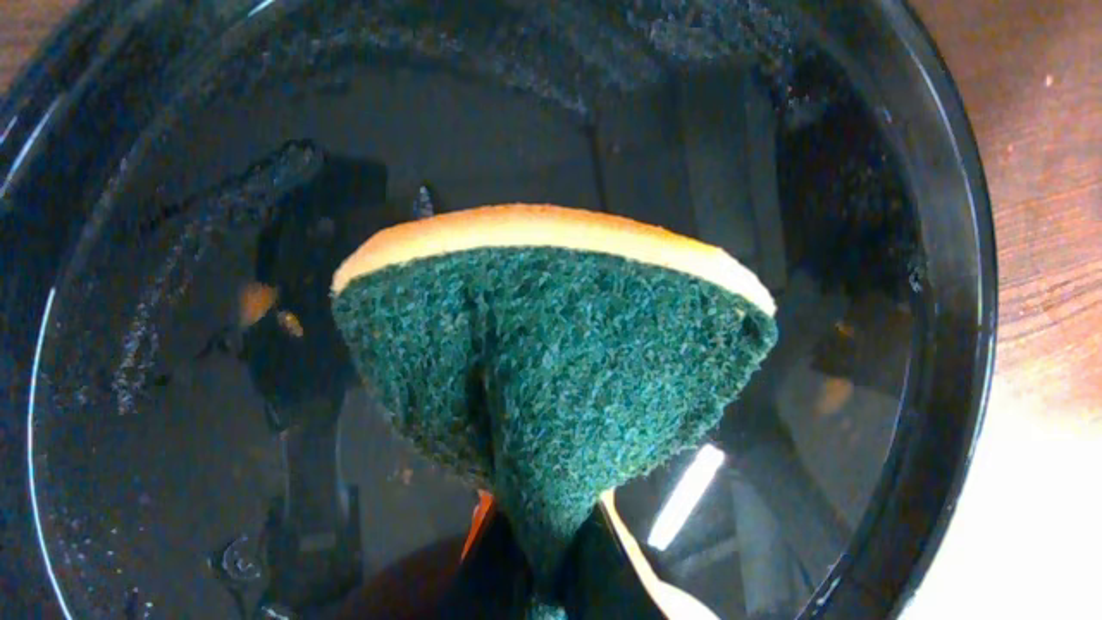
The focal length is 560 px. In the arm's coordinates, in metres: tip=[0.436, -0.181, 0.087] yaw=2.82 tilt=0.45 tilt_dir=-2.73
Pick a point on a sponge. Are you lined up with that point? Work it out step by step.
Sponge: at (551, 364)
Going straight down, the gripper lands at: (452, 369)
Error right in the image ≈ -0.006 m, ignoring height (the point only appears right of the landing spot because of the viewpoint)
Error up in the image ≈ 0.031 m
Image right, in the arm's axes = (cos(yaw), sin(yaw)) = (cos(2.82), sin(2.82)) = (-0.949, 0.316)
Image up, in the arm's axes = (-sin(yaw), cos(yaw)) = (-0.316, -0.949)
Move = error right · image right + error up · image up = -0.006 · (-0.949, 0.316) + 0.031 · (-0.316, -0.949) = (-0.004, -0.031) m
Goal = tip + move = (0.436, -0.181) + (-0.004, -0.031) = (0.432, -0.212) m
Distance to move = √((-0.004)² + (-0.031)²) = 0.031 m
Lined up (within 0.02 m)? 0.031 ≥ 0.02, so no
